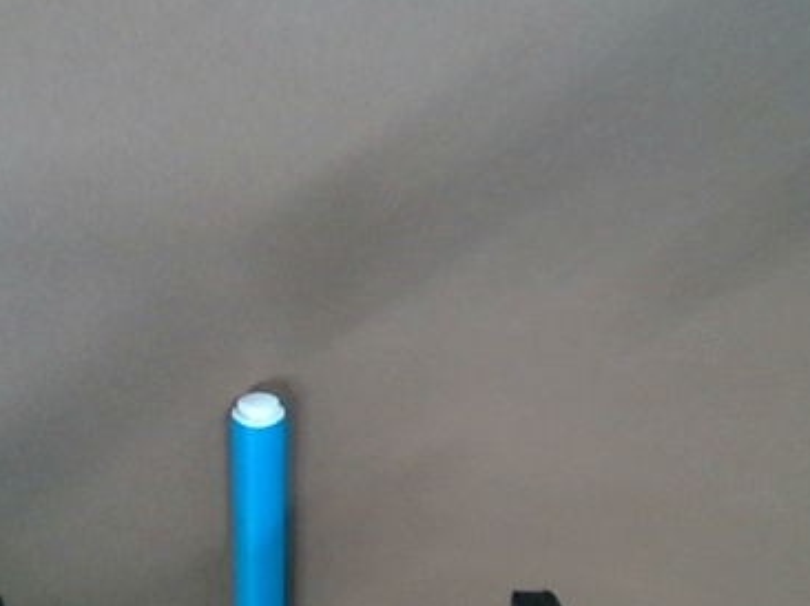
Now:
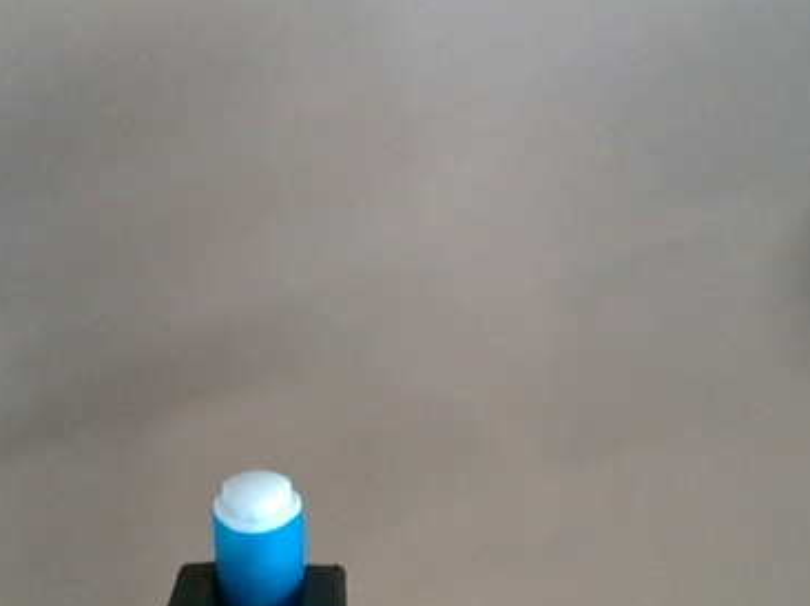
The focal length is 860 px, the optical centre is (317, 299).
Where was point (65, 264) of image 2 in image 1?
out of view
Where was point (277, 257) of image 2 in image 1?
out of view
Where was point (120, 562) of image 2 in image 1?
[652, 353]
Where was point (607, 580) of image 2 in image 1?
out of view
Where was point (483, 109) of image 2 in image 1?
out of view
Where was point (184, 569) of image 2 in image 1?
on the gripper
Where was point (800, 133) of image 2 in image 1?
out of view
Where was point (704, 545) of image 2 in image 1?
out of view
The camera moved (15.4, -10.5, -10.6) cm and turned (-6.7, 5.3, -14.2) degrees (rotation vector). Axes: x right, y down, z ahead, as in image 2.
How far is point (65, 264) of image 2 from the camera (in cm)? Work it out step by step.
Same point in image 1: out of view, so can't triangulate
Depth ≈ 30.7 cm
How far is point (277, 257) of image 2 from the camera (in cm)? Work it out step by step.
Same point in image 1: out of view, so can't triangulate
Depth ≈ 31.0 cm
